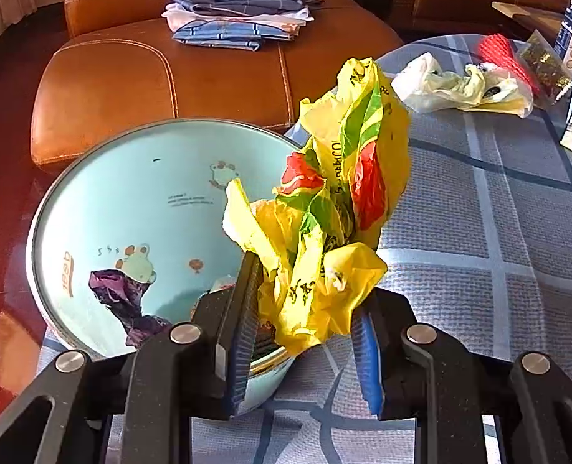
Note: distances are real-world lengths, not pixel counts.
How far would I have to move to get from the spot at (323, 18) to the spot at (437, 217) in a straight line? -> 0.925 metres
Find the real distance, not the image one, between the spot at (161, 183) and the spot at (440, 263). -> 0.250 metres
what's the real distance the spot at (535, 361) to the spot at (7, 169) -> 1.495 metres
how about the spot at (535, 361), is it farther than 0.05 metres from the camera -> yes
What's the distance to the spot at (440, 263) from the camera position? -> 0.207 metres
